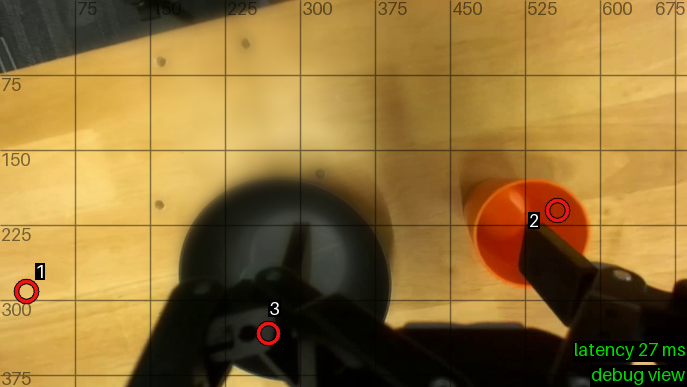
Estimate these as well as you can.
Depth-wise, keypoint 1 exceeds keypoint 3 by 30.1 cm.
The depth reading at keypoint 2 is 30.4 cm.
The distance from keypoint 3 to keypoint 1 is 43.9 cm.
